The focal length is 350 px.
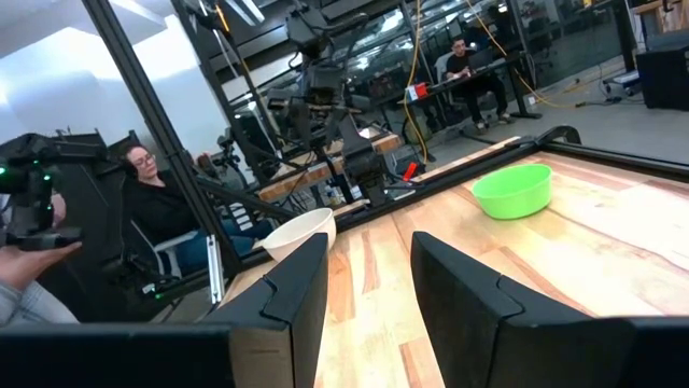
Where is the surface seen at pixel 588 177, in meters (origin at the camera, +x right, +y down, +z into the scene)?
(0.391, -0.026, 0.556)

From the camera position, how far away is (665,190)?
0.440m

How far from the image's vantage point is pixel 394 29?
12.974ft

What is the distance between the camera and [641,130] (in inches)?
96.58

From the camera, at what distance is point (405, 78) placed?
4.018 m

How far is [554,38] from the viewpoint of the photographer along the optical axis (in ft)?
12.728

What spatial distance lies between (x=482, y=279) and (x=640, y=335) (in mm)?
38

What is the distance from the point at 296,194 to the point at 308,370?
1683 mm

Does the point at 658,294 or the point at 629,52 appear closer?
the point at 658,294

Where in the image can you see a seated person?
(151, 205)

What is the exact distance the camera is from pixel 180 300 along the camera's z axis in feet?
2.677

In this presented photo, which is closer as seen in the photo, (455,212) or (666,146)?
(455,212)

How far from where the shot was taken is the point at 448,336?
0.263 feet

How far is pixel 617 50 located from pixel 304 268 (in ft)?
16.657

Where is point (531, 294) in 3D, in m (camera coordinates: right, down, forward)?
(0.036, 0.019, 0.067)

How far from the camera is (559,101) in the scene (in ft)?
12.966

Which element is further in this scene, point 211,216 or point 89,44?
point 89,44

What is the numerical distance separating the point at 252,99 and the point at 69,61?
1.505m
